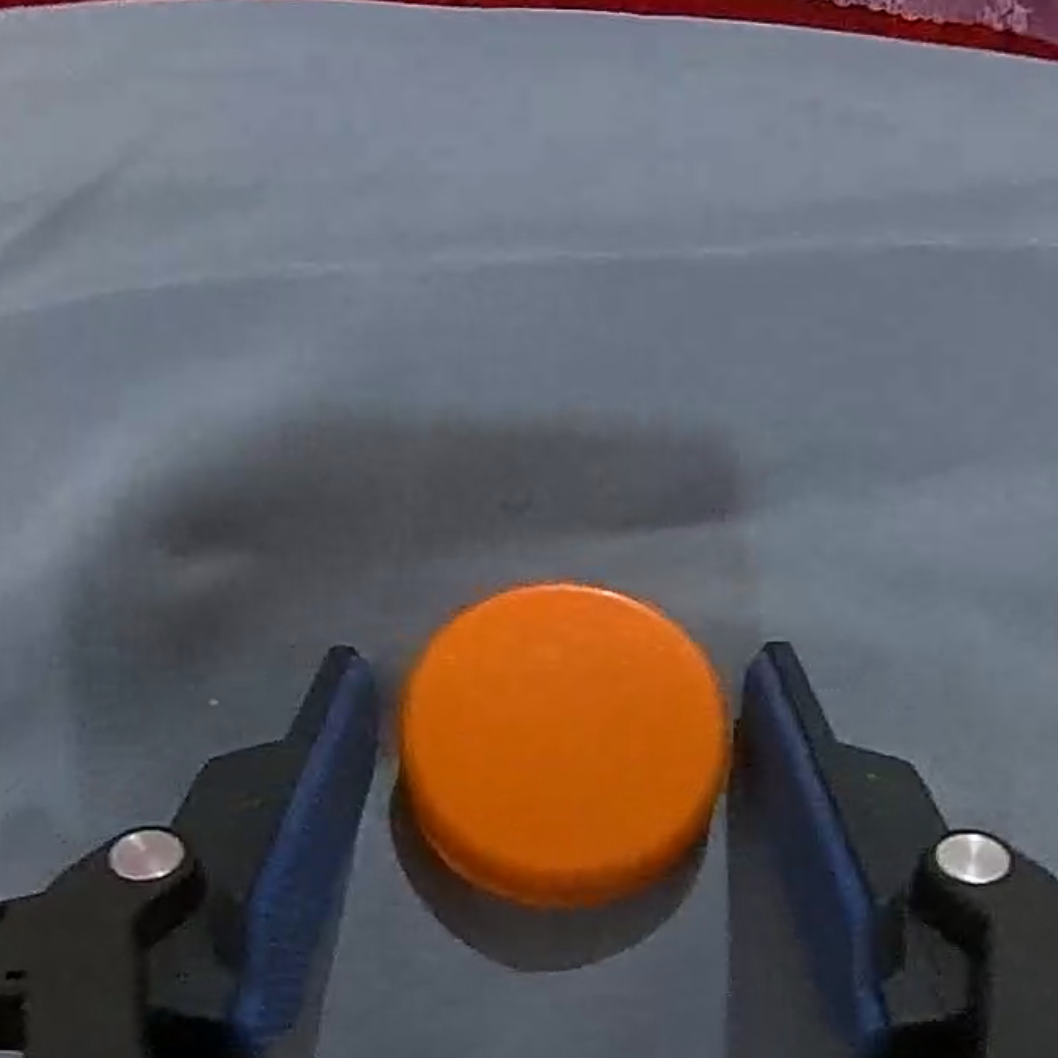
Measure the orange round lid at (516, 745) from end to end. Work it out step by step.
Real span ≈ 3.8 cm
Edge pixels: (401, 745), (727, 745)
Span in the image = 727 - 401 = 326 px
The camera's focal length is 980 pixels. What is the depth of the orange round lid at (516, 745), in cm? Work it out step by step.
Distance from the camera = focal length * real span / span in the image = 980 * 3.8 / 326 = 11.4 cm
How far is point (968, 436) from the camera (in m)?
0.15
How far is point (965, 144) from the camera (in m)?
0.20
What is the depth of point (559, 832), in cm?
10.2
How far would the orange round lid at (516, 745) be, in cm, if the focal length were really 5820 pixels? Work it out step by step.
Distance from the camera = focal length * real span / span in the image = 5820 * 3.8 / 326 = 67.8 cm
